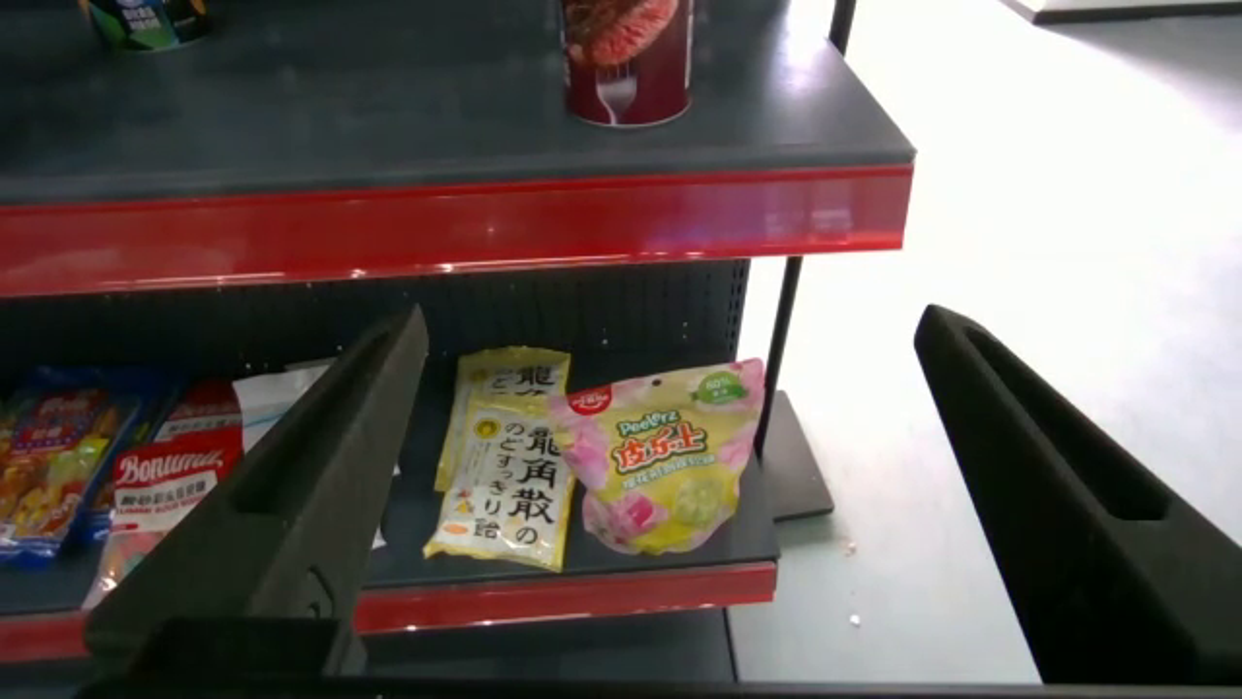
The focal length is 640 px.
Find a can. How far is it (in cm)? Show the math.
Location: (627, 37)
Endpoints: (565, 64), (689, 64)
Apparent span = 689 - 565 = 124 px
Real span ≈ 6.1 cm
Depth = focal length × real span / apparent span = 640 × 6.1 / 124 = 31.5 cm
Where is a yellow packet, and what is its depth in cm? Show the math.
Location: (507, 498)
Endpoints: (454, 473), (571, 490)
Apparent span = √((571 - 454)² + (490 - 473)²) = 118 px
Real span ≈ 12.1 cm
Depth = focal length × real span / apparent span = 640 × 12.1 / 118 = 65.6 cm
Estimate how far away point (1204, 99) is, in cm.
243.7
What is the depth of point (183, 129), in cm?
33.4
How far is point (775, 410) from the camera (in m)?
1.419
